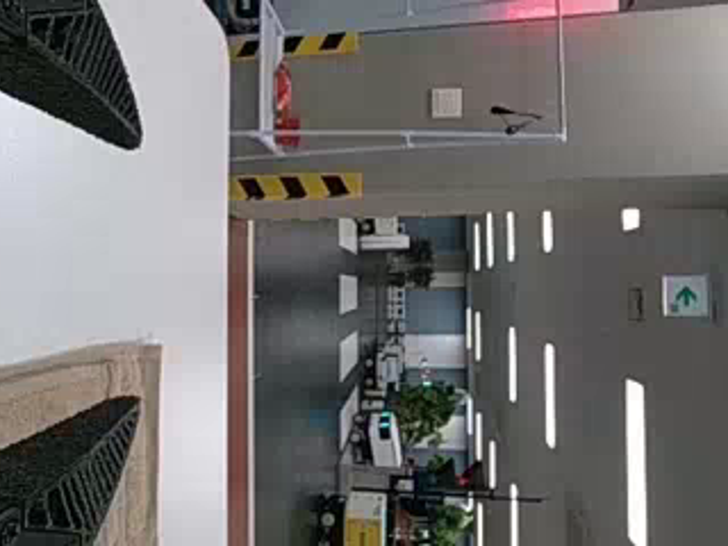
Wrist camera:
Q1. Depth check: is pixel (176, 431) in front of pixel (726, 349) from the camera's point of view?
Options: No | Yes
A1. Yes

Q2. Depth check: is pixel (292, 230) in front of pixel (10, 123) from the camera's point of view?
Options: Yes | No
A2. No

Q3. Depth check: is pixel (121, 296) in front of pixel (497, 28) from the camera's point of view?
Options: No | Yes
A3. Yes

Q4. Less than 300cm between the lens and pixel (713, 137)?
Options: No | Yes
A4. Yes

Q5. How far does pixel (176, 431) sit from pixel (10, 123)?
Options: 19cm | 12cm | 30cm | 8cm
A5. 30cm

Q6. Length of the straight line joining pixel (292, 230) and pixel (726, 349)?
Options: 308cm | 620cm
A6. 308cm

